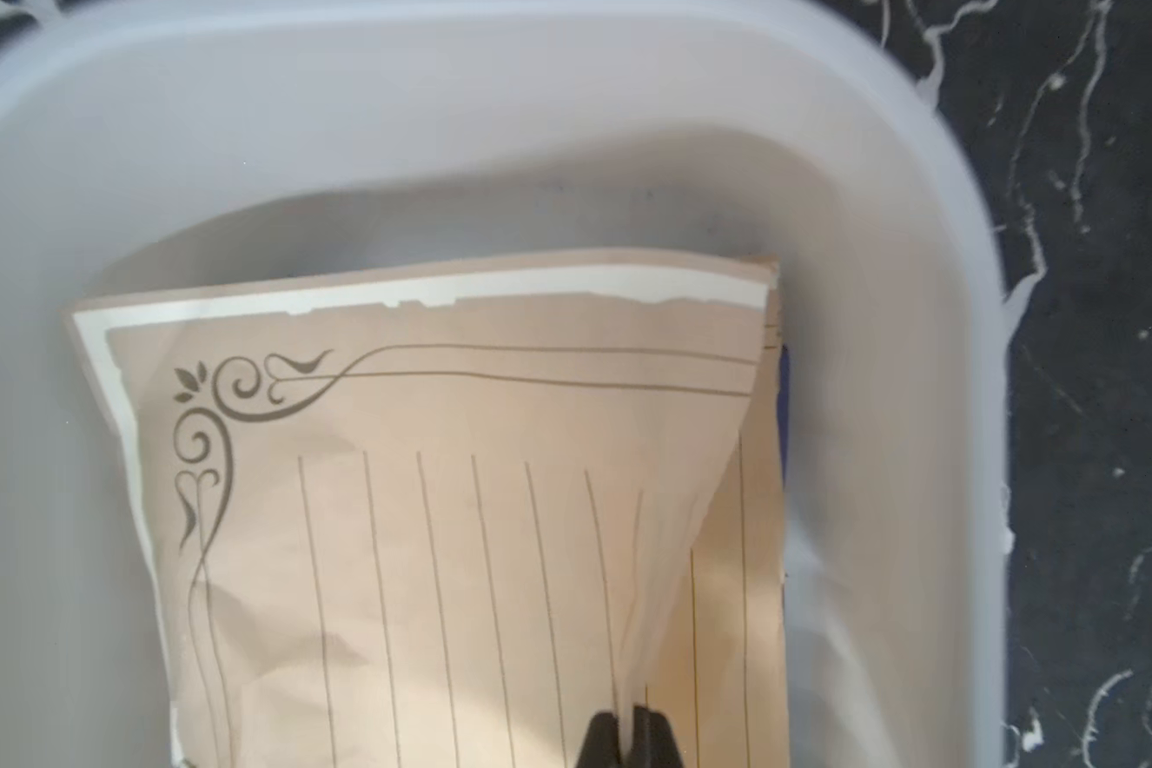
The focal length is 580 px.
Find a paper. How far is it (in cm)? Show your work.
Position in the image: (435, 461)
Opposite edges: (157, 600), (779, 584)
Size in pixels = √((779 - 157)² + (600 - 584)²) = 622 px
Physical size ≈ 13.2 cm
Distance from the camera = focal length · physical size / size in pixels = 580 · 13.2 / 622 = 12.3 cm
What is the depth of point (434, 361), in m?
0.111
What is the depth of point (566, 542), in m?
0.115
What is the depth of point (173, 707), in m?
0.121
